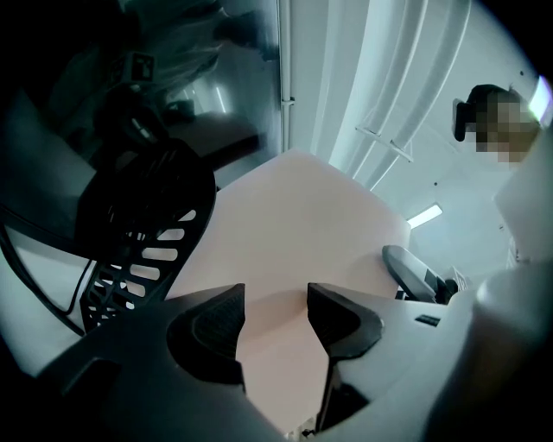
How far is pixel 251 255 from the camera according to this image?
0.111 metres

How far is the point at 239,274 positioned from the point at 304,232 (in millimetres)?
69

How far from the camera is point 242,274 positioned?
0.105 m

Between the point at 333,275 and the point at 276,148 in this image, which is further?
the point at 276,148

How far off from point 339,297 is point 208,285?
103 mm

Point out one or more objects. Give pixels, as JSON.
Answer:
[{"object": "strip light", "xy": [425, 214]}]

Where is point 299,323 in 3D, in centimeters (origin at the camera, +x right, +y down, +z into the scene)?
(1.8, 8.8, 9.3)

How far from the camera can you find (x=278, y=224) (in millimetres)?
121

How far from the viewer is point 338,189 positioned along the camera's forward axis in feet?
0.454

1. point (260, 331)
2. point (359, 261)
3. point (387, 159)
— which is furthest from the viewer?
point (387, 159)

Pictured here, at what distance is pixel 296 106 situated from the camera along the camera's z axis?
0.664m

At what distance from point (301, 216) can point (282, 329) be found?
0.339ft

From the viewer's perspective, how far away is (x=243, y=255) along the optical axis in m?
0.110

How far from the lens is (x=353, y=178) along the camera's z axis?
1.047 metres

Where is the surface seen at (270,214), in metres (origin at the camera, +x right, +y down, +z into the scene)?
(-0.007, -0.005, 0.124)

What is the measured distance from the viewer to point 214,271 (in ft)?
0.341

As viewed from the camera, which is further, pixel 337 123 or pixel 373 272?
pixel 337 123

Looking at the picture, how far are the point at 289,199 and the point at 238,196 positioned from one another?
51mm
